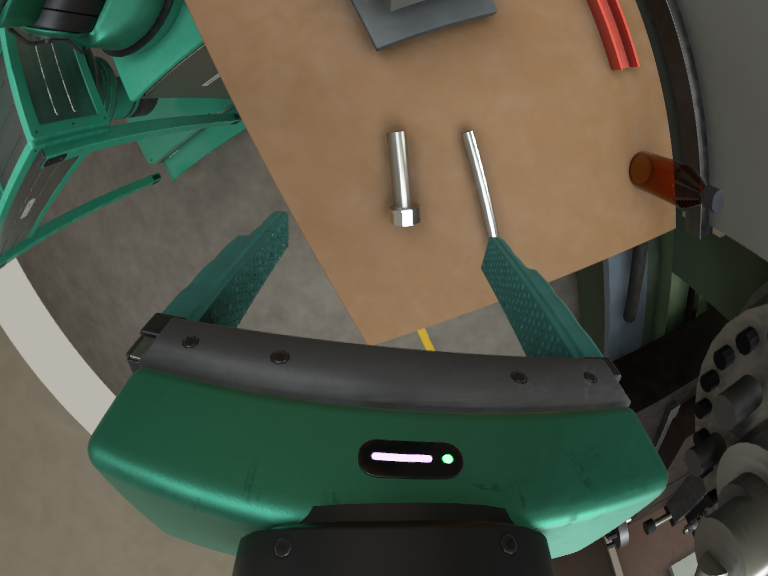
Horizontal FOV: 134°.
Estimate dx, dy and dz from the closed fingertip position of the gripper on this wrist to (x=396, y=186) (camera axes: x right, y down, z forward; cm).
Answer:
(1.1, -8.3, 14.7)

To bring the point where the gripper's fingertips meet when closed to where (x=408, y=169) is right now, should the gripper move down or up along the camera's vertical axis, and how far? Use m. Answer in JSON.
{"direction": "up", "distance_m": 0.101}

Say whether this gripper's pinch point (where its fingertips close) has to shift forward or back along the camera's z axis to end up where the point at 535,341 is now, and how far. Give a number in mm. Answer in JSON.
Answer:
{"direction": "back", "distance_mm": 76}

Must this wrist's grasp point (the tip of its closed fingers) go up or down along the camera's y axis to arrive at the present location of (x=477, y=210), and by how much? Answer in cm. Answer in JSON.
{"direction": "up", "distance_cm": 6.5}

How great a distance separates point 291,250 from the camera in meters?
1.38

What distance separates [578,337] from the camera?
4.41 inches

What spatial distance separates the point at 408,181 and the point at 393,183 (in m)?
0.02

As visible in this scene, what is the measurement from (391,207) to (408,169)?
0.05 metres

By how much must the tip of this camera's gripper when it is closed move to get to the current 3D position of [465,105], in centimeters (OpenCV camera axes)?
(8.9, -17.5, 11.6)

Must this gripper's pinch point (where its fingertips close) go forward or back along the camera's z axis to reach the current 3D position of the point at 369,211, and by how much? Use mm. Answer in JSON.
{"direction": "forward", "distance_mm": 182}

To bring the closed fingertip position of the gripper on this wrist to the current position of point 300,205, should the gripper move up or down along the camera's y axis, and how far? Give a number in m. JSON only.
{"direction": "up", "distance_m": 0.071}

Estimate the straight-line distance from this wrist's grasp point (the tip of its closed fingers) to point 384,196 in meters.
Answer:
0.19

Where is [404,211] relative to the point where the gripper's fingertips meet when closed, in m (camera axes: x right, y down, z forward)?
(0.020, -0.053, 0.146)

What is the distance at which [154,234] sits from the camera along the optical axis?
4.356 ft

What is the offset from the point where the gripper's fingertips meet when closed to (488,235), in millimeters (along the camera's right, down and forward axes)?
(127, -34, 182)

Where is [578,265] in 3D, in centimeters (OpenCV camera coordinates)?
(28.4, -3.3, 41.9)

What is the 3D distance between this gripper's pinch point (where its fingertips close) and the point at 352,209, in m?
0.20

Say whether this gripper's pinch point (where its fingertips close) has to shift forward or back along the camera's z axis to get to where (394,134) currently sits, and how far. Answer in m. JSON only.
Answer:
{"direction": "forward", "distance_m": 0.117}

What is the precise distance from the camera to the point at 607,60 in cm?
27.3

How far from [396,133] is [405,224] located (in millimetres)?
102
